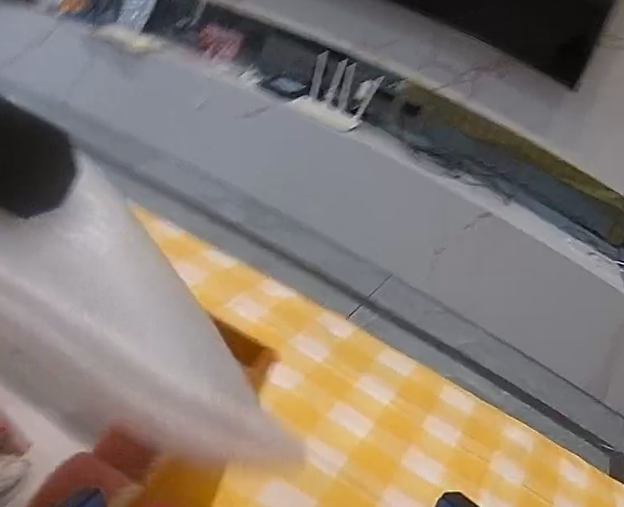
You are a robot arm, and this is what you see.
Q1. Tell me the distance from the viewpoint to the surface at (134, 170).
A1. Maybe 1763 mm.

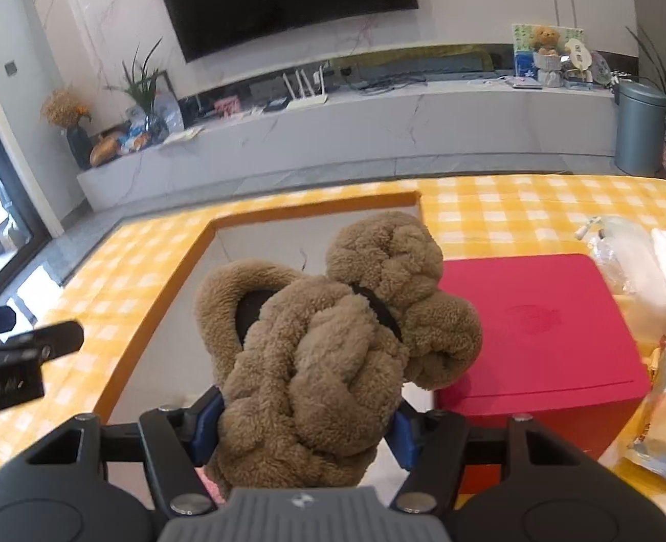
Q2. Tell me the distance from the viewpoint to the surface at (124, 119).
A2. Maybe 2063 mm.

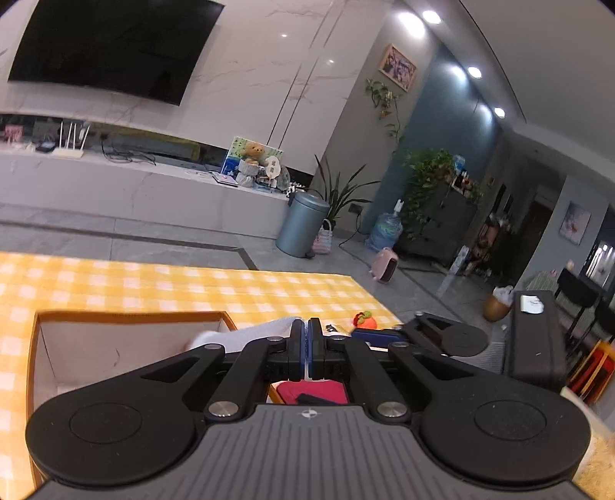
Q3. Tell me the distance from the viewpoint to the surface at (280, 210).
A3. Maybe 1950 mm.

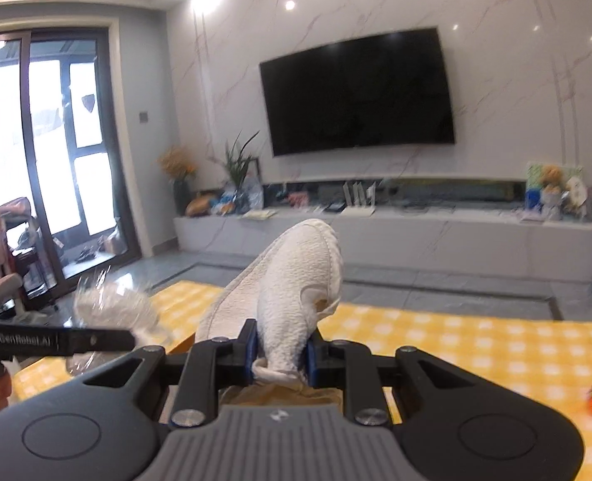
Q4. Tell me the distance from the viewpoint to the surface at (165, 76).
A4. Maybe 2494 mm.

